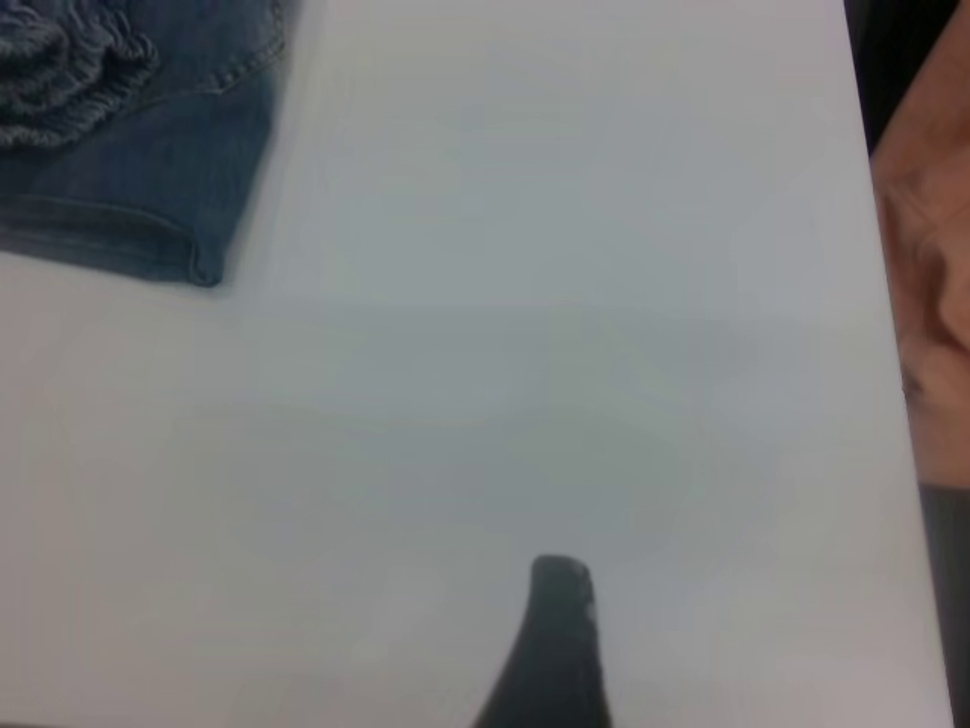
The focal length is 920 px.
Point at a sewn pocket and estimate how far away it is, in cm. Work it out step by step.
Position in the image: (214, 44)
Edge pixels: (159, 52), (283, 45)
Size in pixels = sqrt((283 - 159)^2 + (52 - 45)^2) = 124 px
Real size ≈ 6.9 cm
Depth = focal length * real size / size in pixels = 920 * 6.9 / 124 = 51.2 cm
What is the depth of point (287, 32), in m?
0.554
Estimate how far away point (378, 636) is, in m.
0.402
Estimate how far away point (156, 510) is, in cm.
42.6
